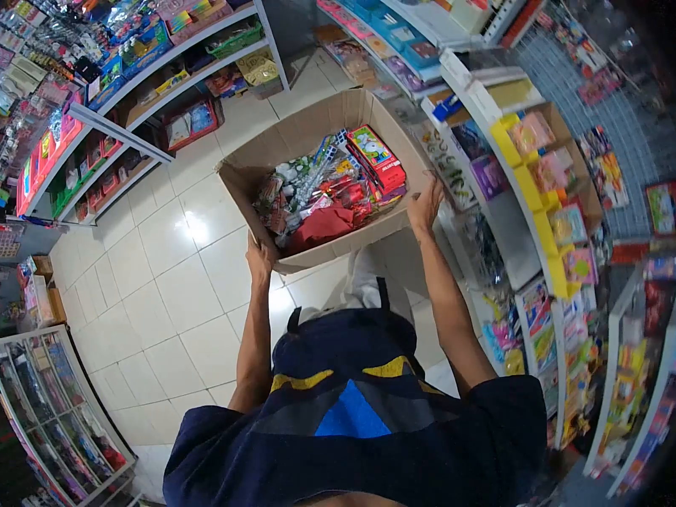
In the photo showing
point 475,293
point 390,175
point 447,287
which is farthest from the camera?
point 475,293

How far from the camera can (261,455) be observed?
183 millimetres

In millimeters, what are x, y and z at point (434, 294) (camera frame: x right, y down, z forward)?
(184, 77, 465)

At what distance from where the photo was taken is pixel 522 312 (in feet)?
3.126

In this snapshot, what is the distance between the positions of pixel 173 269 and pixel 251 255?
3.775 feet

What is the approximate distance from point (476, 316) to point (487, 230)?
517 millimetres

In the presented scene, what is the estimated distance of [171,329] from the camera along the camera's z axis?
53.26 inches

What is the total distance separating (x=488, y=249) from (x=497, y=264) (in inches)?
3.52

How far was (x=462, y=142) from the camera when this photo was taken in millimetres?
895

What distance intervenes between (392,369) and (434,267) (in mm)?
236

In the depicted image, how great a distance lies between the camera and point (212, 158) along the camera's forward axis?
1380 mm

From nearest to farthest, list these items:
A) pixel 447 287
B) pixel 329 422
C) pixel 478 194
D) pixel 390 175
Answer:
pixel 329 422, pixel 447 287, pixel 390 175, pixel 478 194

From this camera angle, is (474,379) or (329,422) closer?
(329,422)

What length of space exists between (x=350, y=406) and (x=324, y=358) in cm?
13.1

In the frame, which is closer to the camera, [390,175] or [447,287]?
[447,287]

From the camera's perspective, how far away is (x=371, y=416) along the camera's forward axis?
0.764 ft

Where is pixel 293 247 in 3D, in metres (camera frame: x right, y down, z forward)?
(-0.123, -0.018, 0.717)

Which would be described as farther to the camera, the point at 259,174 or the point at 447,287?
the point at 259,174

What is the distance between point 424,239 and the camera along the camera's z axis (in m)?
0.529

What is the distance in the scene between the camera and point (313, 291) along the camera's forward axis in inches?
53.49

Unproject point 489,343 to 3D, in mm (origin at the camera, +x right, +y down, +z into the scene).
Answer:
(851, 486, 1202)

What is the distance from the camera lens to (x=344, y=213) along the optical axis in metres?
0.782

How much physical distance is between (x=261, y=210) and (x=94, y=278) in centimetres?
169.0
